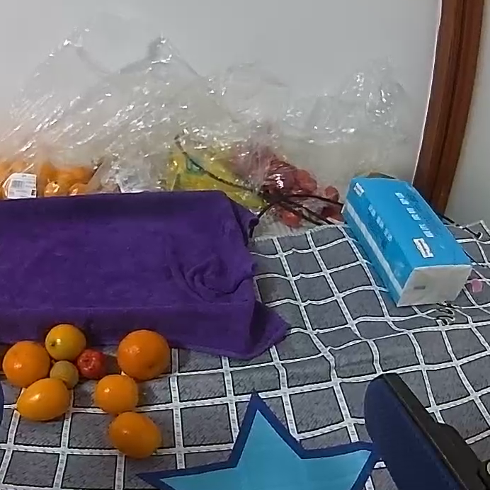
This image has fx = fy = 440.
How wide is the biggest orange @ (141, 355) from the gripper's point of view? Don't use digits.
Four centimetres.
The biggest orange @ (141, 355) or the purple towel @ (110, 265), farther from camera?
The purple towel.
